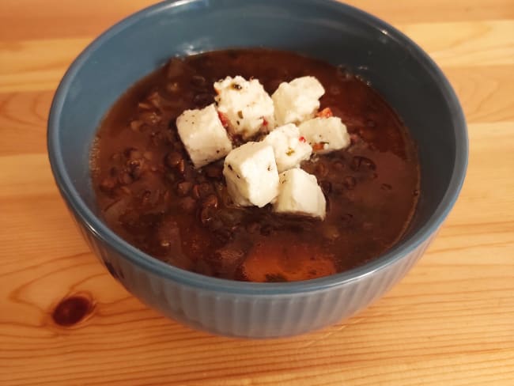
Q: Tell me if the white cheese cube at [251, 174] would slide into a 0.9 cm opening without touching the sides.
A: no
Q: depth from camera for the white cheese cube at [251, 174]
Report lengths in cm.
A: 31.7 cm
